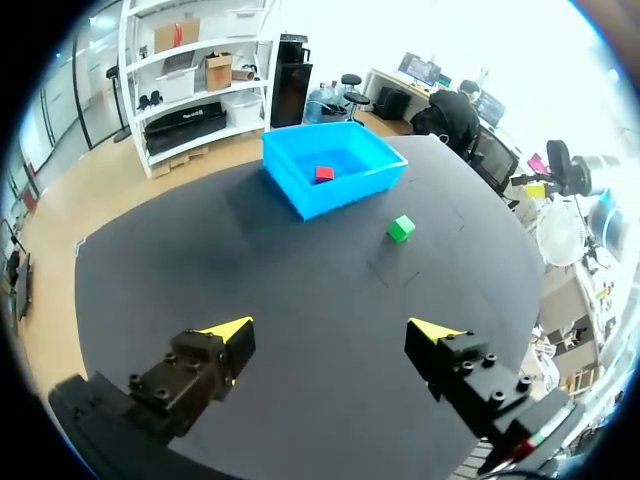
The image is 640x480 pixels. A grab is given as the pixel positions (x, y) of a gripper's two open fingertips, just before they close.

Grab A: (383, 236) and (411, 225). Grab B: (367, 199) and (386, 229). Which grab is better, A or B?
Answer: A

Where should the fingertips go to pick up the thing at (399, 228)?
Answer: [[390, 217], [410, 249]]

